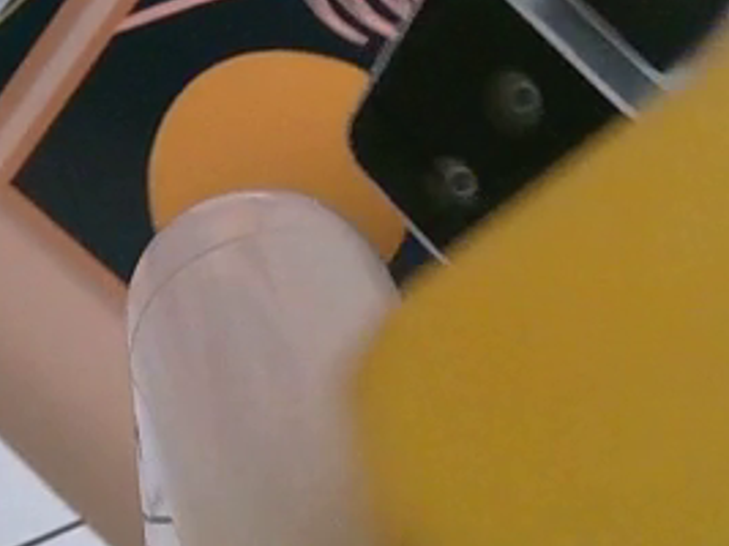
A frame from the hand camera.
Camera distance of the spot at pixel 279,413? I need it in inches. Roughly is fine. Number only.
3
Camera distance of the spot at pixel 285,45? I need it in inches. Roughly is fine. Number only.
27
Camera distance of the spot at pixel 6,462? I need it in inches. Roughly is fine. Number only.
25
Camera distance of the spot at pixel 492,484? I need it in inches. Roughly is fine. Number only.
2
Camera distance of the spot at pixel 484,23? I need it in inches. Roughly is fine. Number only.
6
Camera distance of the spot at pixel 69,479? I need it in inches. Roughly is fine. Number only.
28
